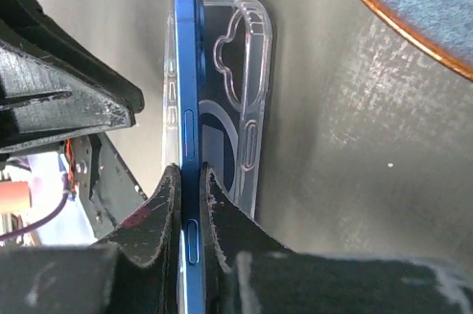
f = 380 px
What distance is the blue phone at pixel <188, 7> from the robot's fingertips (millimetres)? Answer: 63 mm
